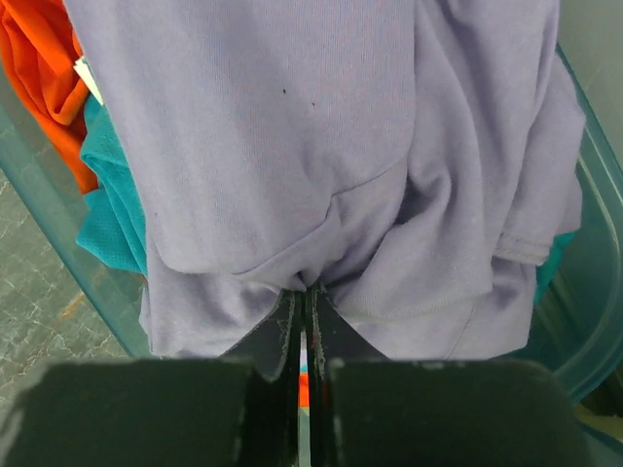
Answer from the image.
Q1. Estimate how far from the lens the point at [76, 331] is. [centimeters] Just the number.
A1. 26.3

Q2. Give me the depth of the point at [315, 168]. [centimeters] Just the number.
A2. 11.8

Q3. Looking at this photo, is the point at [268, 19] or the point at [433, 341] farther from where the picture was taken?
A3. point at [433, 341]

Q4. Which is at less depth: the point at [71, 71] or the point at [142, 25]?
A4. point at [142, 25]

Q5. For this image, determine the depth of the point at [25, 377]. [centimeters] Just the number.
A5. 26.5

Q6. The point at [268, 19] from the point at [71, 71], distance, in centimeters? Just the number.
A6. 13.9

